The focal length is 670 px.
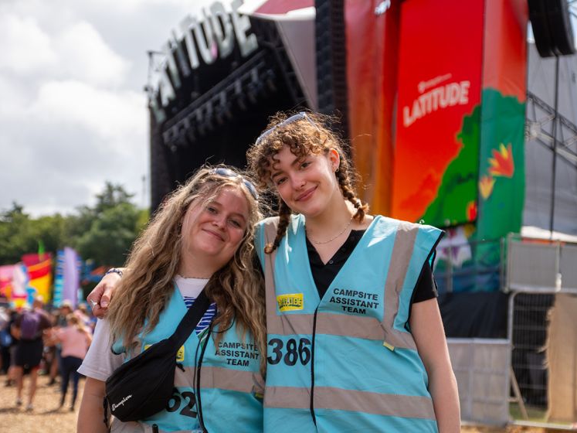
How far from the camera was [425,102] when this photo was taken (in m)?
11.6

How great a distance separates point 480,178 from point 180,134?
1185 centimetres

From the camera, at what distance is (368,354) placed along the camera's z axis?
2.10 m

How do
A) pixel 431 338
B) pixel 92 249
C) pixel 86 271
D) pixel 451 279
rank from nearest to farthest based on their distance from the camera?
pixel 431 338 < pixel 451 279 < pixel 86 271 < pixel 92 249

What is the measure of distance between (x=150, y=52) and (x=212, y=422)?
19.9 metres

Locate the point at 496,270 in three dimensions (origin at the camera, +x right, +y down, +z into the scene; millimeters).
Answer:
(2980, 770, 9630)

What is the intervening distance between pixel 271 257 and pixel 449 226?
921 cm

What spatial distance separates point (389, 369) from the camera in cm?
209

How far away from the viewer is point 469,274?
34.3 feet

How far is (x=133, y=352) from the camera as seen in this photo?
7.46 feet

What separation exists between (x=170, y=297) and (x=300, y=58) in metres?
13.0

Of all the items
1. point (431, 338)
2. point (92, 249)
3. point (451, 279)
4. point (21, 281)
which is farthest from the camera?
point (92, 249)

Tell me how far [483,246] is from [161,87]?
13.4 meters

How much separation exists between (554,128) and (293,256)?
1184 cm

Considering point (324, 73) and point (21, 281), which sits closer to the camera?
point (324, 73)

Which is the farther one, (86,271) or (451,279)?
(86,271)

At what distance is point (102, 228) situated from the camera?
61.5 meters

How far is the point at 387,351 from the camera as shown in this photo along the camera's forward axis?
210 cm

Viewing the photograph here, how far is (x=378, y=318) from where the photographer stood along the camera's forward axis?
83.0 inches

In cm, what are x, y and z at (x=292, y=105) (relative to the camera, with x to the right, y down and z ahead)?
(10, -272, 1653)

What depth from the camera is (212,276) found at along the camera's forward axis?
2453 mm

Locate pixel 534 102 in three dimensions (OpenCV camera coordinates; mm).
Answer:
(5144, -2379, 14006)

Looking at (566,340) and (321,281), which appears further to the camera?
(566,340)
